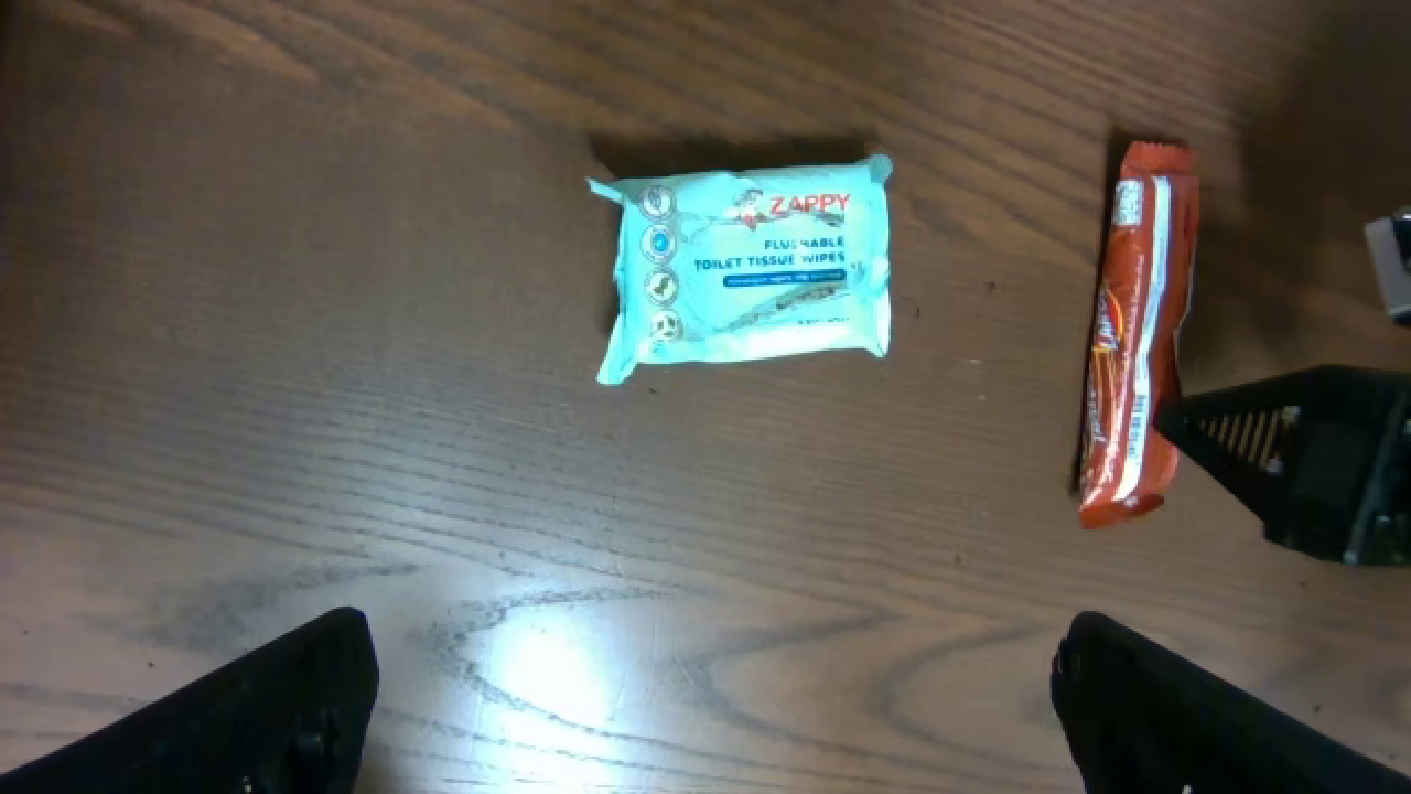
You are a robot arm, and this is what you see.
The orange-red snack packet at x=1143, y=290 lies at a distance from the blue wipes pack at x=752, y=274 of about 7.7 inches.
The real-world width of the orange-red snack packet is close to 1.5 inches.
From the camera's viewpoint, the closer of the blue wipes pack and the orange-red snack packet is the blue wipes pack.
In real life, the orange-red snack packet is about 7.2 inches long.
